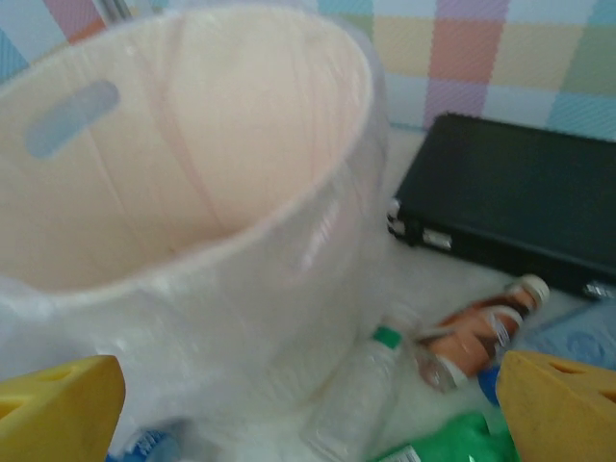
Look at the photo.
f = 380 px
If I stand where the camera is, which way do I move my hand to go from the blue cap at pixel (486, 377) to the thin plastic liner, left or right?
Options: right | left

left

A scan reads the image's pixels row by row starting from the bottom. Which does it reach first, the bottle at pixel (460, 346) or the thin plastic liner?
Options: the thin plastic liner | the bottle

the bottle

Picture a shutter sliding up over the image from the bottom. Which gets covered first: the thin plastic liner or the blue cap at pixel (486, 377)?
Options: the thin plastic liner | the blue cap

the blue cap

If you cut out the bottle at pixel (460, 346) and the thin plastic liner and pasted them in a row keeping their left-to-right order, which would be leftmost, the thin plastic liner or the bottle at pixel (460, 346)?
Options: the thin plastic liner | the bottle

the thin plastic liner

